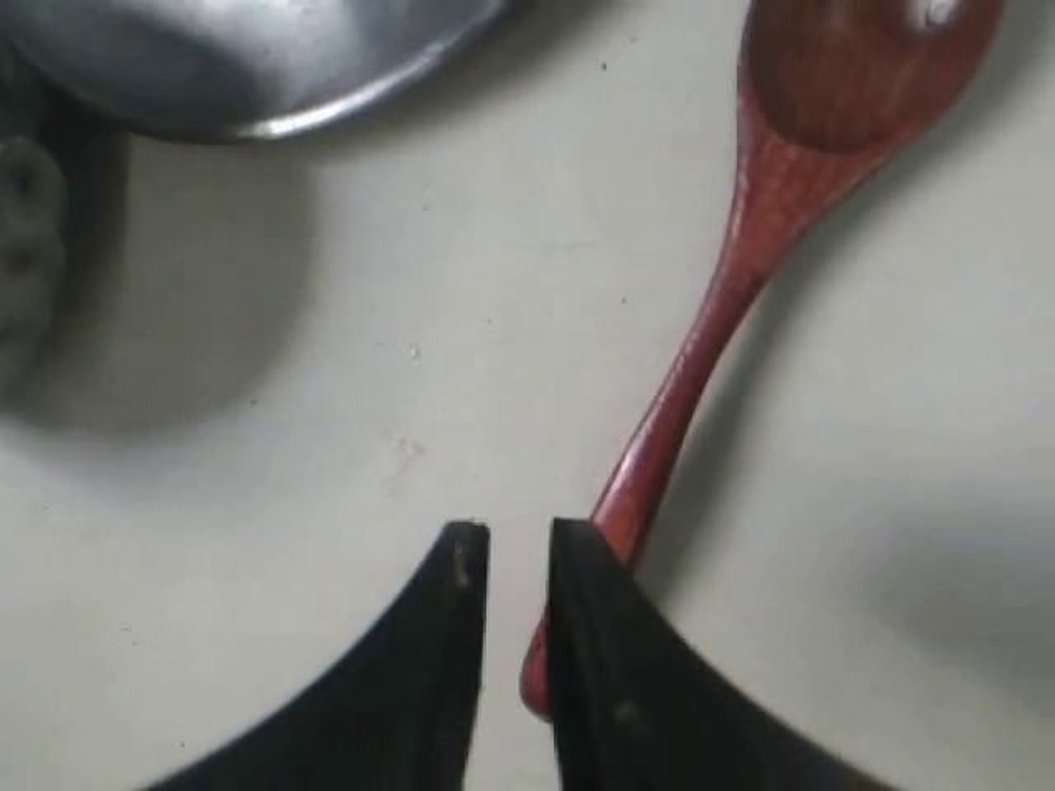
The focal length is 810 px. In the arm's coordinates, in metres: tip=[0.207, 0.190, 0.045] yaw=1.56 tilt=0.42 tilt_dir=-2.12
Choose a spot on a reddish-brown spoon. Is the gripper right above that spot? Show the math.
Reddish-brown spoon: at (844, 78)
Going straight down, the gripper lands at: (598, 494)
Gap right in the image ≈ 0.039 m
Gap up in the image ≈ 0.077 m
Image right, in the arm's axes = (cos(yaw), sin(yaw)) = (cos(1.56), sin(1.56)) = (0.011, 1.000)
Image up, in the arm's axes = (-sin(yaw), cos(yaw)) = (-1.000, 0.011)
Move = gap right × image right + gap up × image up = 0.039 × (0.011, 1.000) + 0.077 × (-1.000, 0.011) = (-0.077, 0.040) m
Goal = tip + move = (0.207, 0.190) + (-0.077, 0.040) = (0.130, 0.230) m
Length of the move = √((-0.077)² + 0.040²) = 0.087 m
Lined up (within 0.02 m)? 0.087 ≥ 0.02, so no
